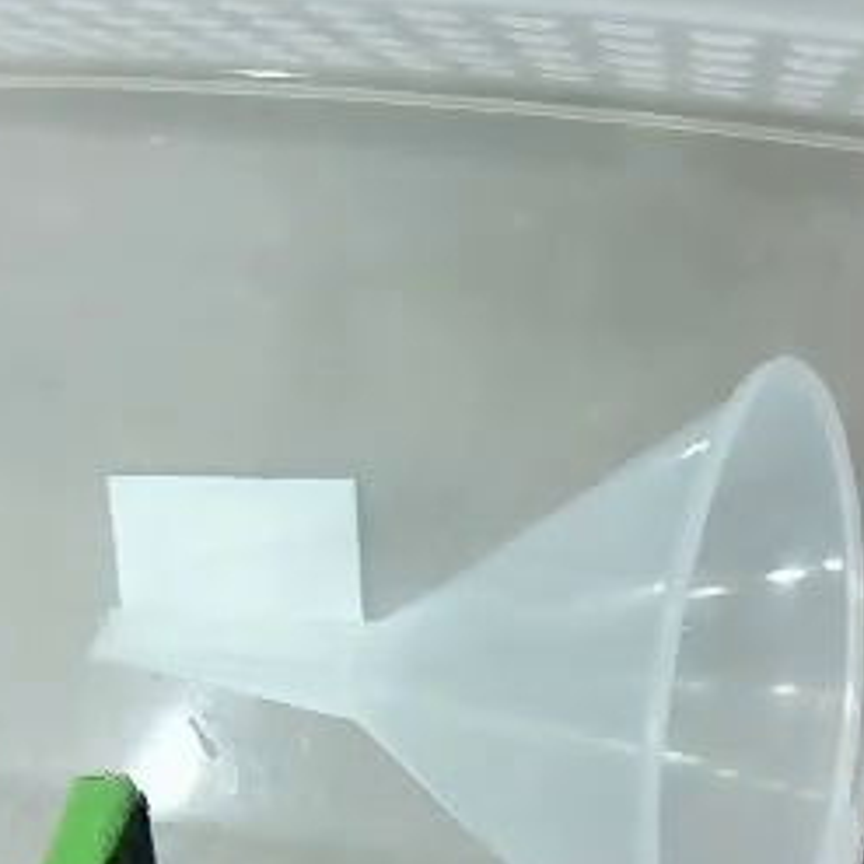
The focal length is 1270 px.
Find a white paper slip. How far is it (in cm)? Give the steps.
Location: (236, 557)
Endpoints: (236, 480), (236, 620)
Apparent span = 620 − 480 = 140 px
Real span ≈ 2.8 cm
Distance from the camera = focal length × real span ÷ apparent span = 1270 × 2.8 ÷ 140 = 25.4 cm
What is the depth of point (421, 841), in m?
0.249
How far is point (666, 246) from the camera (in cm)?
21.2
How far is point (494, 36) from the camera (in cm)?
16.7
